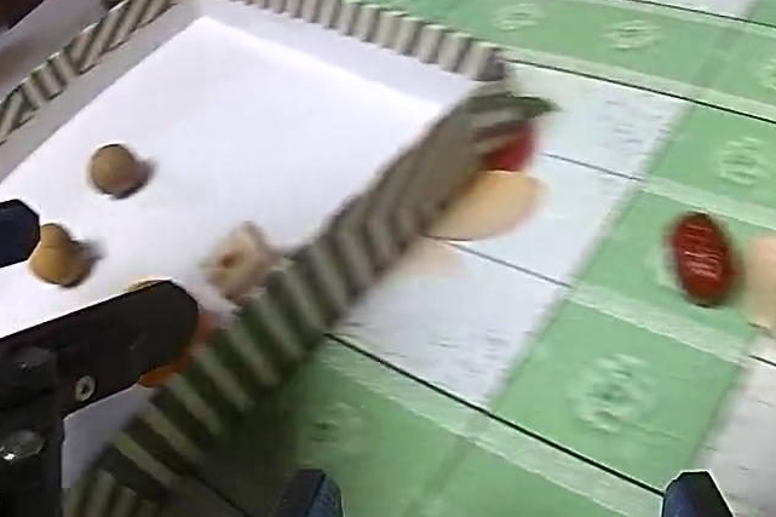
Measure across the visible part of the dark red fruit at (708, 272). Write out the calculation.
Real size ≈ 2.8 cm
Edge pixels: (688, 213), (719, 305)
Apparent size = √((719 - 688)² + (305 - 213)²) = 97 px
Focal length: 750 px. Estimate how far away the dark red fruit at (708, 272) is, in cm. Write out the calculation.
Distance = focal length · real size / apparent size = 750 · 2.8 / 97 = 21.6 cm
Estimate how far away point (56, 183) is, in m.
0.30
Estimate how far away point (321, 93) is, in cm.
30.2
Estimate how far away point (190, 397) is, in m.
0.19
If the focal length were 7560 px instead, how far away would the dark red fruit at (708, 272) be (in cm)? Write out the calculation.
Distance = focal length · real size / apparent size = 7560 · 2.8 / 97 = 218.2 cm
